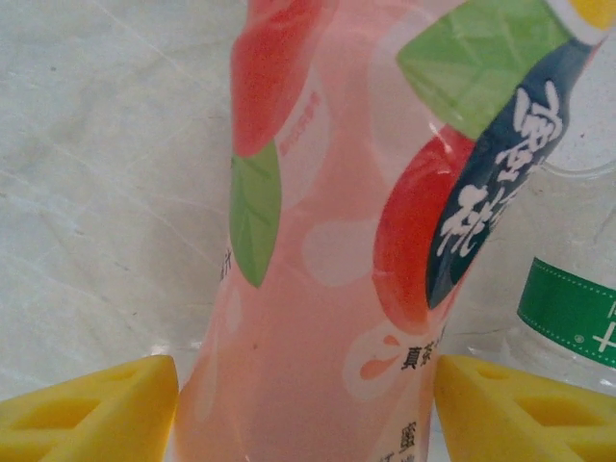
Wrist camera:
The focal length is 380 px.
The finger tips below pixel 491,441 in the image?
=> No.
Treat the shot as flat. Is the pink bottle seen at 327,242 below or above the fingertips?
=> Above.
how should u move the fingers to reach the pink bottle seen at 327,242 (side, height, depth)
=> Right by 0.003 meters, then up by 0.045 meters, then back by 0.016 meters.
